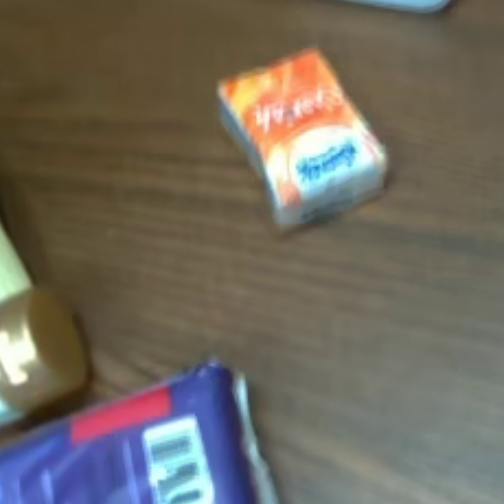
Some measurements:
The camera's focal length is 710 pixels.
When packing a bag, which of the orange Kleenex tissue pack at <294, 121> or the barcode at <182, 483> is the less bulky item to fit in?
The barcode.
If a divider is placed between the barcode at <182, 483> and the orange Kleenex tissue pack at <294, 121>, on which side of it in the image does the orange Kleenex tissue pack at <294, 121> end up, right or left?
Right.
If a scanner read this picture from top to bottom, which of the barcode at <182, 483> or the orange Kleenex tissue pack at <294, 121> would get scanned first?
The orange Kleenex tissue pack.
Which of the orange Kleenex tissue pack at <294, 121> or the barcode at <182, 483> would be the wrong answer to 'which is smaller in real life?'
The orange Kleenex tissue pack.
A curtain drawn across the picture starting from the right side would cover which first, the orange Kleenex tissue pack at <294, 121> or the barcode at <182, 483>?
The orange Kleenex tissue pack.
